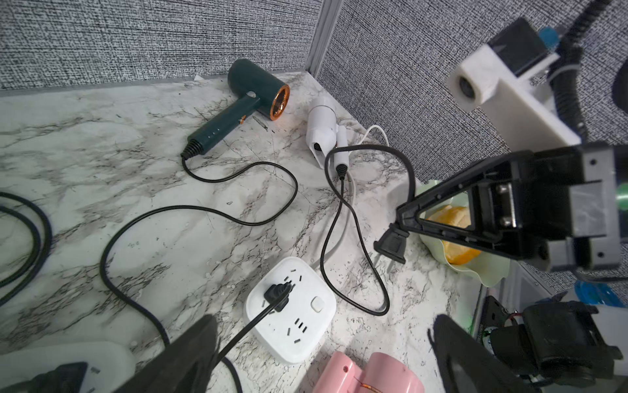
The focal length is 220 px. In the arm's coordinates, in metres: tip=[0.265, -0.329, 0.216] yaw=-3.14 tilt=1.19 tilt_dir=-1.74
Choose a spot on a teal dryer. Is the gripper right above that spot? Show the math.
Teal dryer: pixel (251, 88)
Spot straight below the gripper: (247, 365)
Gap right in the picture: about -0.084 m
Gap up in the picture: about 0.405 m
Picture right, in the arm's axes = (cos(yaw), sin(yaw)) = (cos(-3.14), sin(-3.14)) = (-1.000, -0.002)
Picture up, in the arm's axes = (-sin(yaw), cos(yaw)) = (0.002, -1.000)
Move = gap right * picture right + gap up * picture up = -0.084 * (-1.000, -0.002) + 0.405 * (0.002, -1.000) = (0.085, -0.405) m
Target = tip + move = (0.265, -0.329) + (0.085, -0.405) = (0.350, -0.734) m
Distance to move = sqrt(0.085^2 + (-0.405)^2) = 0.414 m
Lined up (within 0.02 m)? 0.414 >= 0.02, so no
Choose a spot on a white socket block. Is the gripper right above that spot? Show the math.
White socket block: pixel (272, 335)
Spot straight below the gripper: (247, 365)
Gap right in the picture: about 0.017 m
Gap up in the picture: about 0.024 m
Picture right, in the arm's axes = (cos(yaw), sin(yaw)) = (cos(-3.14), sin(-3.14)) = (-1.000, -0.002)
Picture up, in the arm's axes = (-sin(yaw), cos(yaw)) = (0.002, -1.000)
Move = gap right * picture right + gap up * picture up = 0.017 * (-1.000, -0.002) + 0.024 * (0.002, -1.000) = (-0.017, -0.024) m
Target = tip + move = (0.265, -0.329) + (-0.017, -0.024) = (0.248, -0.353) m
Distance to move = sqrt((-0.017)^2 + (-0.024)^2) = 0.029 m
Lined up (within 0.02 m)? 0.029 >= 0.02, so no
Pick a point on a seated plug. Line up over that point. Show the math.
Seated plug: pixel (276, 292)
Spot straight below the gripper: (247, 365)
Gap right in the picture: about 0.011 m
Gap up in the picture: about 0.058 m
Picture right, in the arm's axes = (cos(yaw), sin(yaw)) = (cos(-3.14), sin(-3.14)) = (-1.000, -0.002)
Picture up, in the arm's axes = (-sin(yaw), cos(yaw)) = (0.002, -1.000)
Move = gap right * picture right + gap up * picture up = 0.011 * (-1.000, -0.002) + 0.058 * (0.002, -1.000) = (-0.011, -0.058) m
Target = tip + move = (0.265, -0.329) + (-0.011, -0.058) = (0.254, -0.387) m
Distance to move = sqrt((-0.011)^2 + (-0.058)^2) = 0.059 m
Already lined up (within 0.02 m)? 0.059 >= 0.02, so no
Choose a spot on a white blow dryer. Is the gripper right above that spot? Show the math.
White blow dryer: pixel (322, 136)
Spot straight below the gripper: (247, 365)
Gap right in the picture: about 0.062 m
Gap up in the picture: about 0.332 m
Picture right, in the arm's axes = (cos(yaw), sin(yaw)) = (cos(-3.14), sin(-3.14)) = (-1.000, -0.002)
Picture up, in the arm's axes = (-sin(yaw), cos(yaw)) = (0.002, -1.000)
Move = gap right * picture right + gap up * picture up = 0.062 * (-1.000, -0.002) + 0.332 * (0.002, -1.000) = (-0.061, -0.332) m
Target = tip + move = (0.265, -0.329) + (-0.061, -0.332) = (0.204, -0.661) m
Distance to move = sqrt((-0.061)^2 + (-0.332)^2) = 0.338 m
Lined up (within 0.02 m)? 0.338 >= 0.02, so no
